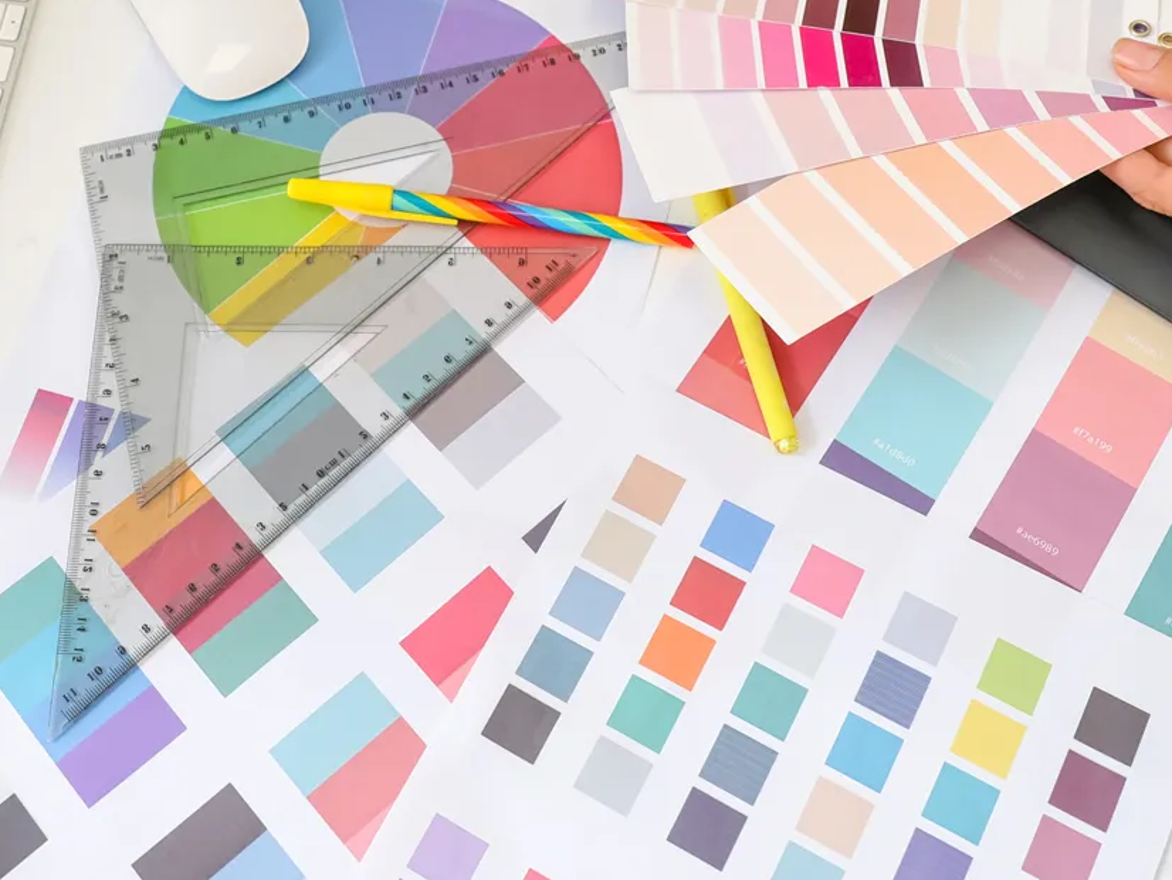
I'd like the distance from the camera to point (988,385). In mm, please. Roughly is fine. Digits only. 563
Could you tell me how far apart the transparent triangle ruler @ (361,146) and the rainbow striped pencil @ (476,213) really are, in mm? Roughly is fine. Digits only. 48
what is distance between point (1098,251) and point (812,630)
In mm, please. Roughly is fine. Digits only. 153
